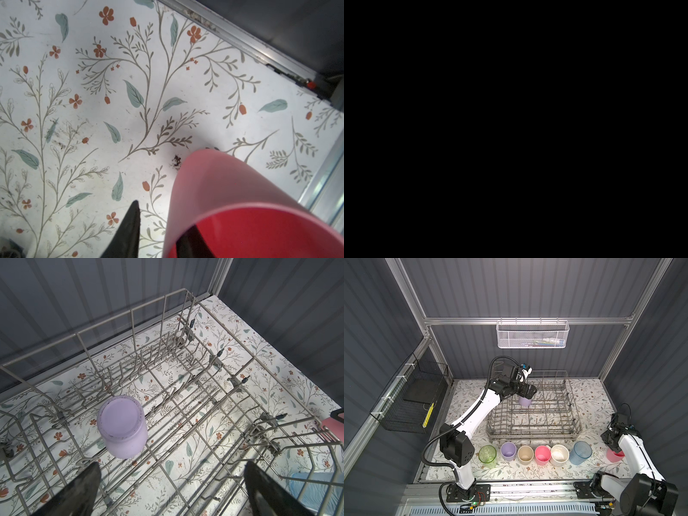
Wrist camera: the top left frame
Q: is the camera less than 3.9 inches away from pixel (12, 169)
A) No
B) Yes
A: A
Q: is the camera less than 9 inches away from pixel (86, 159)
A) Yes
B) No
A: A
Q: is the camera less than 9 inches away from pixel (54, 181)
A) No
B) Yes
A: B
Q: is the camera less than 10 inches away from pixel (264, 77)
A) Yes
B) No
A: A
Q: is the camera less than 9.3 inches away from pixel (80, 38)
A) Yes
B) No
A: A
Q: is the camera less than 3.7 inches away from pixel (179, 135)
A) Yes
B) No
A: B
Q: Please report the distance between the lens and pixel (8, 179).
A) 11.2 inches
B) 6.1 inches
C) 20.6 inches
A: B
